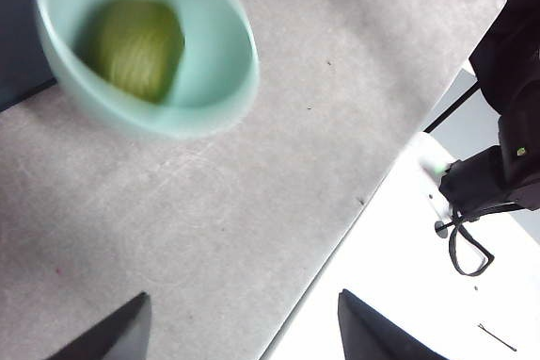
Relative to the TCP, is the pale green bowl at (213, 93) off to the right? no
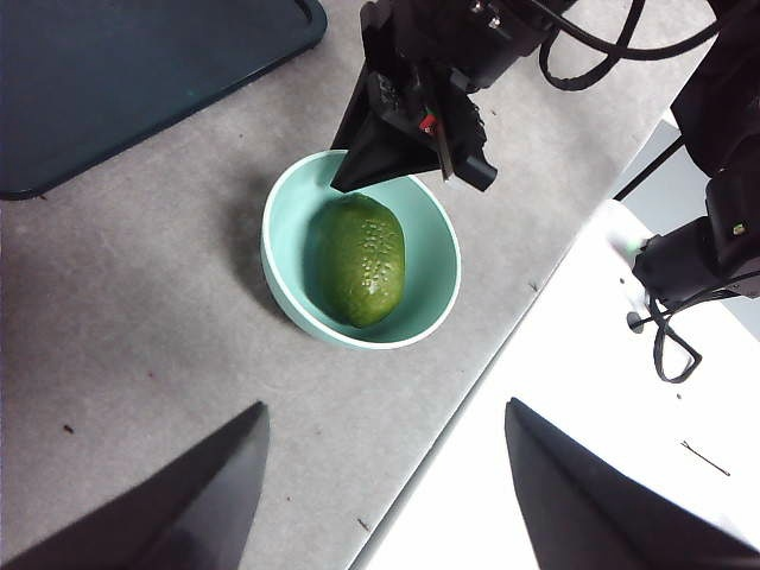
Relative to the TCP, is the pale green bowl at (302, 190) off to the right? no
